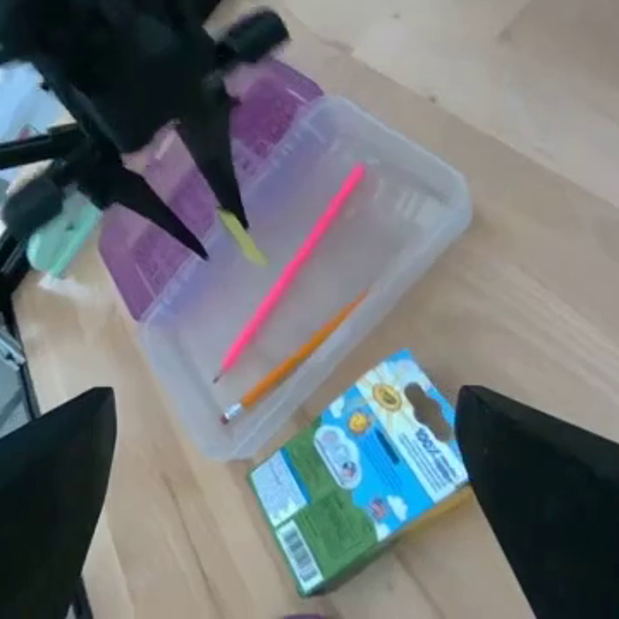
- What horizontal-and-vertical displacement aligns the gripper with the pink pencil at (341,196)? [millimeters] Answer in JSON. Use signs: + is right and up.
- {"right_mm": 60, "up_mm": 0}
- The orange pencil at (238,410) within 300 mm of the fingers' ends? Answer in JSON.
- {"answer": true}
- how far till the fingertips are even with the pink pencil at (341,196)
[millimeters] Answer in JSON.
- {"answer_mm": 266}
